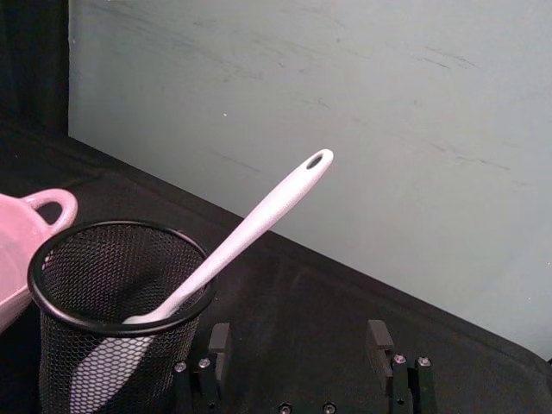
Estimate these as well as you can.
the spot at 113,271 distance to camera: 8.3in
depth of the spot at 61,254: 7.0in
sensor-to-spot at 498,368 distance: 14.2in
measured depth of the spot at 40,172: 15.7in
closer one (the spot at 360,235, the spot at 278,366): the spot at 278,366
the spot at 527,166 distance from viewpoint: 23.1in
